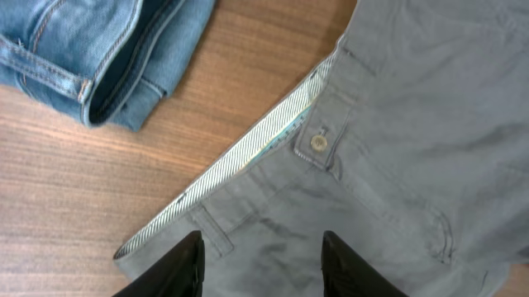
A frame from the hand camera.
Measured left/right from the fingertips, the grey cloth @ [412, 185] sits 6.2 inches right.
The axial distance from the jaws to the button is 6.2 inches.
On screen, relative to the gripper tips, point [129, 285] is lower.
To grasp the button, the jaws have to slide right.
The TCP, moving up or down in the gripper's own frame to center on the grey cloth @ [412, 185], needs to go 3.5 inches down.
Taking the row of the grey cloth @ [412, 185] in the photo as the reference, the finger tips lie below it.
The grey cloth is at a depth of 11.3 inches.
